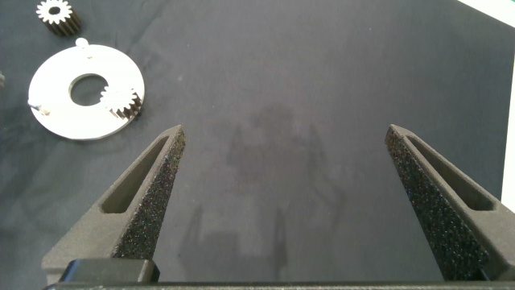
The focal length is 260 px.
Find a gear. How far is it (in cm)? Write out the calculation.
Position in the image: (121, 100)
Endpoints: (119, 116), (122, 88)
Apparent size = √((122 − 119)² + (116 − 88)²) = 28 px
True size ≈ 3.6 cm
Distance from the camera = focal length × true size / apparent size = 260 × 3.6 / 28 = 33.4 cm
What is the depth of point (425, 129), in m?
0.420
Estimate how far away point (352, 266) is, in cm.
34.0
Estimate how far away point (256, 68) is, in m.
0.406
